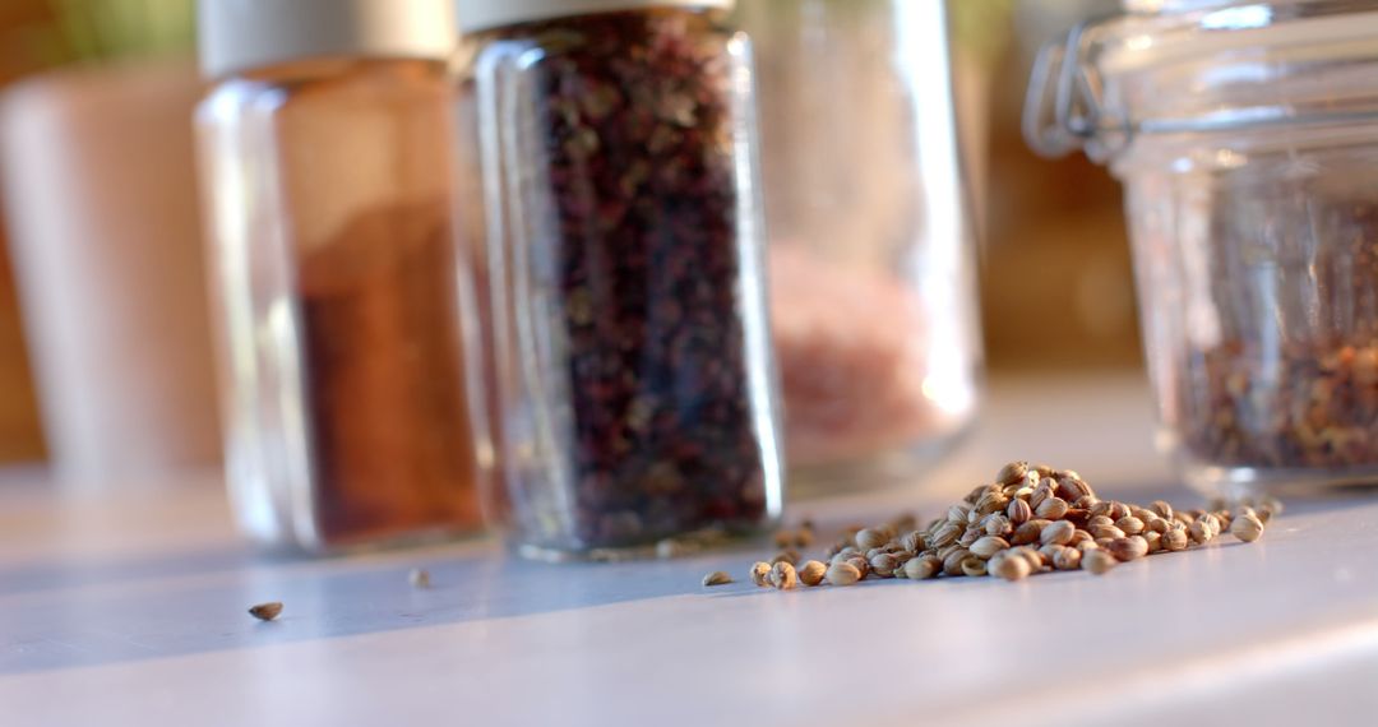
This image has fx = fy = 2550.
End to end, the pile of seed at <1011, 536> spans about 3.3 in.
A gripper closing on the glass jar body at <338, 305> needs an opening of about 1.7 in.
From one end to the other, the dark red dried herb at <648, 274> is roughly 3.2 in.
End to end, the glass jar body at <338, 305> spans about 3.4 in.
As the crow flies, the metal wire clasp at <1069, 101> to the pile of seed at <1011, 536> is 3.9 in.
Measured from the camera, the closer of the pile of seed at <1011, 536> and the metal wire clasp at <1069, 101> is the pile of seed.
